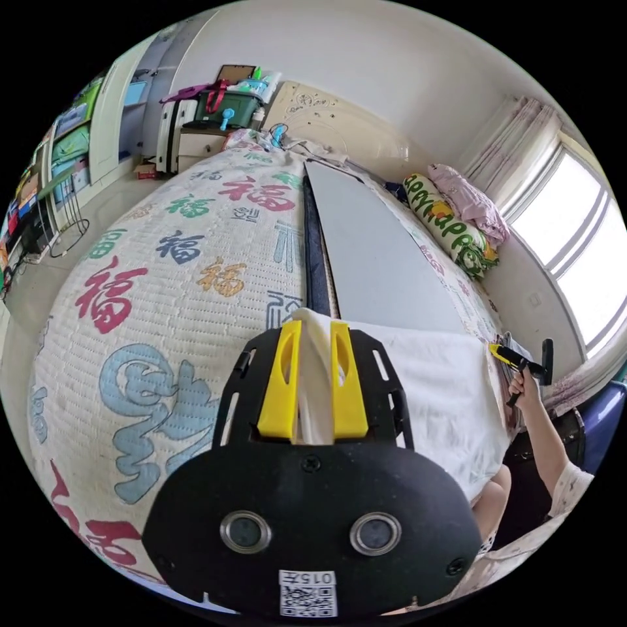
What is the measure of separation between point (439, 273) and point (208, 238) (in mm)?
817

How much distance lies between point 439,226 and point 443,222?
0.155 feet

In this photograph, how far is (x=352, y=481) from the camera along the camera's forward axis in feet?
0.132

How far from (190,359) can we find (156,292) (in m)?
0.113

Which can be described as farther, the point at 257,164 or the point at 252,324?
the point at 257,164

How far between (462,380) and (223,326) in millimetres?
433

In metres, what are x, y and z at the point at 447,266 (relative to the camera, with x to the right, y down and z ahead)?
(0.727, -0.291, 0.832)

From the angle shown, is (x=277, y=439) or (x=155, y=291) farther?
(x=155, y=291)

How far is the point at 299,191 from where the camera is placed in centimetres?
54.7

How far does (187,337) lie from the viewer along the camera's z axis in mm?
191

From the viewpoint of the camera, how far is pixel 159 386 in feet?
0.495

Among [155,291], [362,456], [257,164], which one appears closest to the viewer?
[362,456]

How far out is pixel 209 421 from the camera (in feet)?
0.513

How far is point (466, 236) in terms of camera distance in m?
0.899

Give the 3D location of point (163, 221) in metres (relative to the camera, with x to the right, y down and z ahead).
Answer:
(-0.305, -0.197, 0.261)

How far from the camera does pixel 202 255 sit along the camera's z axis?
0.845 feet

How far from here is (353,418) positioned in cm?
6.5

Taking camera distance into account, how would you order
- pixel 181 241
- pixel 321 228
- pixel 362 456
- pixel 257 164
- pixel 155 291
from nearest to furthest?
1. pixel 362 456
2. pixel 155 291
3. pixel 181 241
4. pixel 321 228
5. pixel 257 164

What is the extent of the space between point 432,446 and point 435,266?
2.415ft

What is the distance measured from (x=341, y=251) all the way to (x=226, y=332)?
0.295m

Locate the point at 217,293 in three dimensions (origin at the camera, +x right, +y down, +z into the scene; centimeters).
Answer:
(-13.7, -3.7, 23.5)

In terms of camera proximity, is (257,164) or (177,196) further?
(257,164)

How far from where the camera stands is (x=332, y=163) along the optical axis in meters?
1.143
